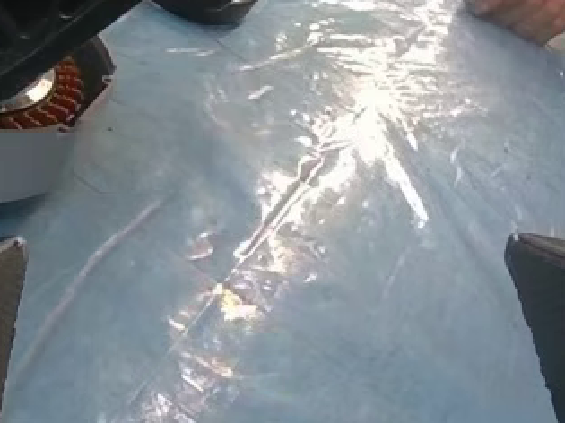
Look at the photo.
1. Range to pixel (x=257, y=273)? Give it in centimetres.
I'd say 22.9 centimetres.
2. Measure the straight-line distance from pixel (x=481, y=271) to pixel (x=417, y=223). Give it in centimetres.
3.1 centimetres or so.
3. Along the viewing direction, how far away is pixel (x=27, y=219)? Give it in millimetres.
Maybe 198 millimetres.
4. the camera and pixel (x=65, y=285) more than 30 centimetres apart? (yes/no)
no
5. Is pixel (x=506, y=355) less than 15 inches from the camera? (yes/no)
yes
